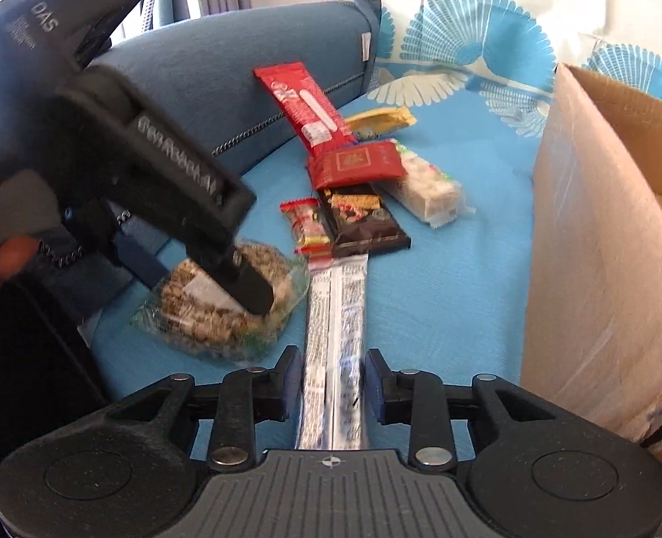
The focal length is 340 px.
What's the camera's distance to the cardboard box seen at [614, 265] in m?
0.085 metres

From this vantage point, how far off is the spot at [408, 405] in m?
0.089 metres

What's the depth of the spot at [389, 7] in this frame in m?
0.476 metres

